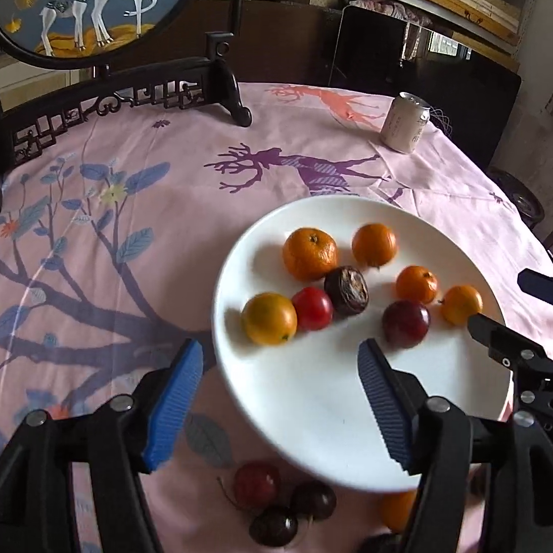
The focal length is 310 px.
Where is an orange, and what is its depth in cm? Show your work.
Location: (374, 243)
Edge pixels: (364, 225), (383, 265)
Apparent size = sqrt((383 - 364)**2 + (265 - 225)**2) = 44 px
Actual size ~ 3.9 cm
Depth = focal length * actual size / apparent size = 310 * 3.9 / 44 = 27.5 cm
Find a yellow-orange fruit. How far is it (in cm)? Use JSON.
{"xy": [270, 318], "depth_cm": 19.5}
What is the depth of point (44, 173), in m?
0.30
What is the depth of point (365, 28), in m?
0.83
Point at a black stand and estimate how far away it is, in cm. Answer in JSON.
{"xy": [111, 83], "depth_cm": 31.7}
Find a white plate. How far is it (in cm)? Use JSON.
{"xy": [329, 408], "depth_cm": 19.4}
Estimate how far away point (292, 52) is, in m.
0.91
